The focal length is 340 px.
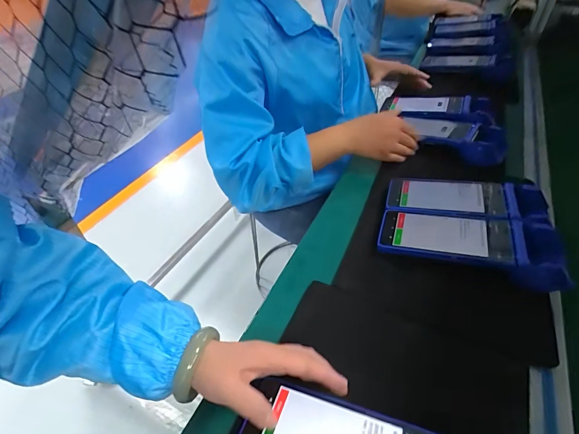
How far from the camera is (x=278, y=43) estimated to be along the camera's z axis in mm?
568

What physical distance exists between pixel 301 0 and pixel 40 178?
1.686ft

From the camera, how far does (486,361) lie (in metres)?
0.36

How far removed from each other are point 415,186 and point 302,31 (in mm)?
316

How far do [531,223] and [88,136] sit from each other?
0.48 metres

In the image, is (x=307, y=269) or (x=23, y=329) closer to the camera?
(x=23, y=329)

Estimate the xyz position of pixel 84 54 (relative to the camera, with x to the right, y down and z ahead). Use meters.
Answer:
(-0.086, -0.068, 0.141)

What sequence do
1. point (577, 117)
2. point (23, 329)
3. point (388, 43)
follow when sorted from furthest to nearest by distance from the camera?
point (388, 43)
point (577, 117)
point (23, 329)

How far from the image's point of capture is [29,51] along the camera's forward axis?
158 mm

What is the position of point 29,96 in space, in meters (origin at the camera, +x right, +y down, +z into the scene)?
(-0.142, -0.066, 0.184)

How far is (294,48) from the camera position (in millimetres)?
588

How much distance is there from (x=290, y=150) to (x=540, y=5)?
75.2 centimetres

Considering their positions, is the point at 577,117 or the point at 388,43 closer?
the point at 577,117

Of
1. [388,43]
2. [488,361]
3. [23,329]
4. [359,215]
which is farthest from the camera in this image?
[388,43]

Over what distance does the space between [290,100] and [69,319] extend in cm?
48.1

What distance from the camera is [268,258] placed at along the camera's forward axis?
4.741 ft

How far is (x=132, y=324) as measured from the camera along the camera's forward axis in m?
0.30

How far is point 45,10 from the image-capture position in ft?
0.44

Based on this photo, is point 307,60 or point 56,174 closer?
point 56,174

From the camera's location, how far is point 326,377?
0.30 m

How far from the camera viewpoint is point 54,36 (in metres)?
0.14

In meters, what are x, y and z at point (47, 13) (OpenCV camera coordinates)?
(-0.097, -0.082, 0.135)

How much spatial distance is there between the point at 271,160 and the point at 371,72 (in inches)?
13.91
